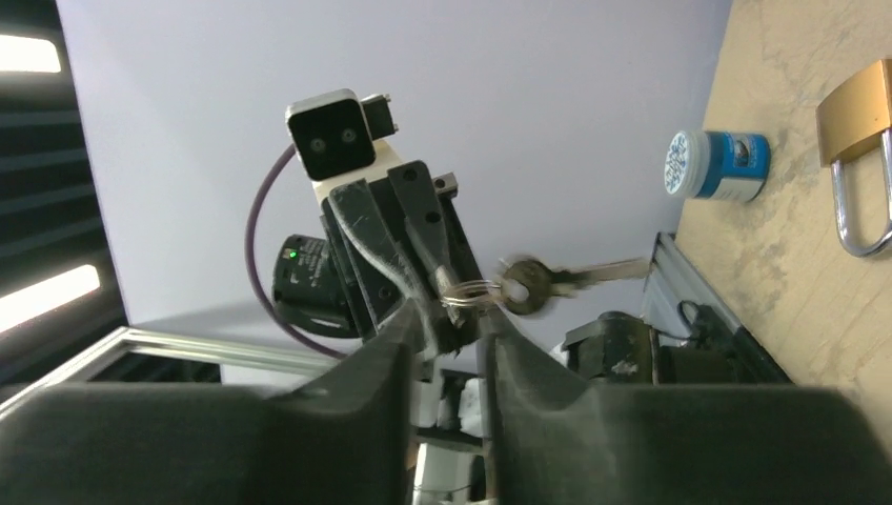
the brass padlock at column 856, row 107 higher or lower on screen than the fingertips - higher
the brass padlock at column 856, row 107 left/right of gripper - right
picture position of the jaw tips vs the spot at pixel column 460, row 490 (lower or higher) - higher
